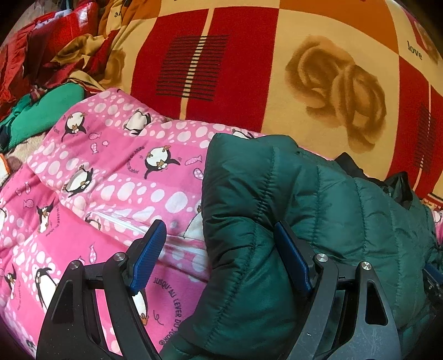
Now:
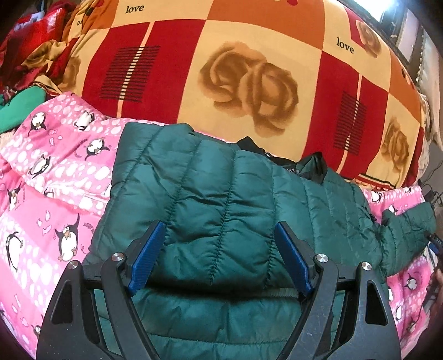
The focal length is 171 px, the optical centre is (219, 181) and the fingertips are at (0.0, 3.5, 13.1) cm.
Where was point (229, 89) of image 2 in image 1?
[321, 93]
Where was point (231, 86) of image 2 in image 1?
[323, 89]
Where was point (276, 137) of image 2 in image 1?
[367, 153]
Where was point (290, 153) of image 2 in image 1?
[379, 171]
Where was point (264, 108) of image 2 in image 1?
[358, 119]
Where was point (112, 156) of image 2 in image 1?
[188, 176]
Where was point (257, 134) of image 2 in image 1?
[351, 148]
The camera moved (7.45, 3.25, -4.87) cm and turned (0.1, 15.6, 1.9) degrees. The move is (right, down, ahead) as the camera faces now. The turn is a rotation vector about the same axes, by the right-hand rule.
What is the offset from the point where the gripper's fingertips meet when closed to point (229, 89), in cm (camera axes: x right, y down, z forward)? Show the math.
Match in image 1: (321, 93)
Lens distortion: too large to triangulate
Depth by eye ≈ 28.8 cm
Right of the camera ≈ 1.8 cm
Down from the camera ≈ -17.4 cm
From the fingertips = (right, down, depth) - fingertips = (1.8, -17.4, 28.8) - (0.0, 3.5, 13.1) = (1.8, -20.9, 15.7) cm
Is that point where the fingertips would close? no
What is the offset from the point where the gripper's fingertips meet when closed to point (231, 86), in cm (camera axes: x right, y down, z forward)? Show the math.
Match in image 1: (323, 89)
Lens distortion: too large to triangulate
Depth by eye ≈ 28.6 cm
Right of the camera ≈ 2.2 cm
Down from the camera ≈ -18.0 cm
From the fingertips = (right, down, depth) - fingertips = (2.2, -18.0, 28.6) - (0.0, 3.5, 13.1) = (2.2, -21.5, 15.5) cm
Is that point where the fingertips would close? no
